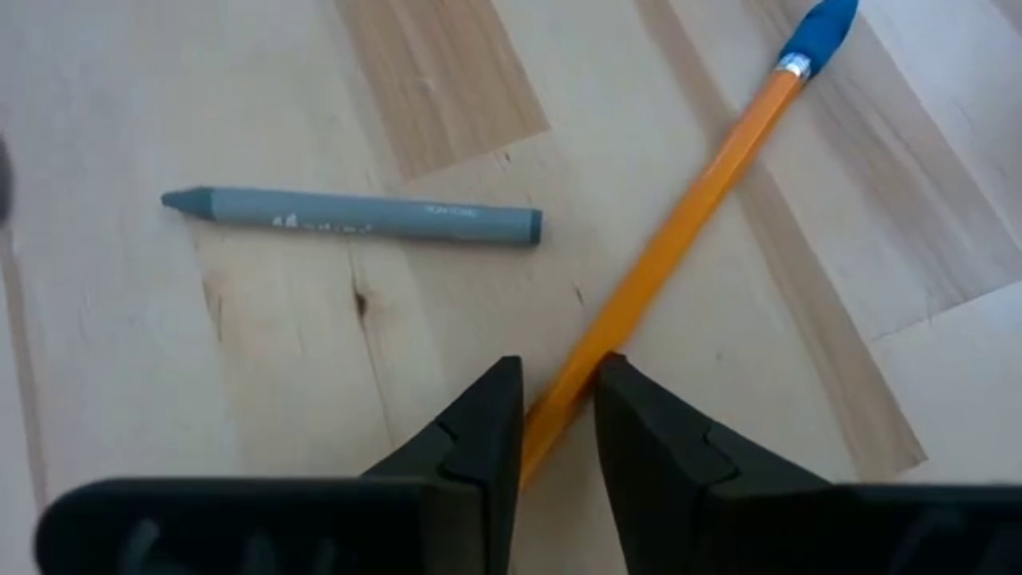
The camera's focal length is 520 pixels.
Input: Assuming x increases rightward, does the grey crayon have a smaller x-coordinate than the image's centre pixel?
Output: Yes.
Input: Counting pixel columns from the left edge, does the grey crayon come before the middle column?
Output: Yes.
